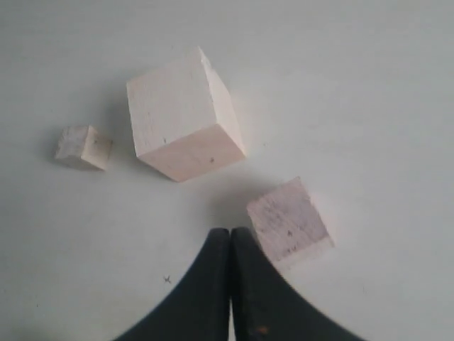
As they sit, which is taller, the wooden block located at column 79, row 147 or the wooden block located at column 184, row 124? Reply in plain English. Of the wooden block located at column 79, row 147 and the wooden block located at column 184, row 124, the wooden block located at column 184, row 124 is taller.
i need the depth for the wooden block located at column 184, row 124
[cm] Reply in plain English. From where the picture was taken, the wooden block located at column 184, row 124 is about 28.8cm away.
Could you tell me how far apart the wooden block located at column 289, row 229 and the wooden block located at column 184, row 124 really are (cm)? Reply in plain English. Measured point to point, the wooden block located at column 289, row 229 and the wooden block located at column 184, row 124 are 11.7cm apart.
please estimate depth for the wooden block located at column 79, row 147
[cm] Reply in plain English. From the viewpoint of this photo, the wooden block located at column 79, row 147 is 38.0cm away.
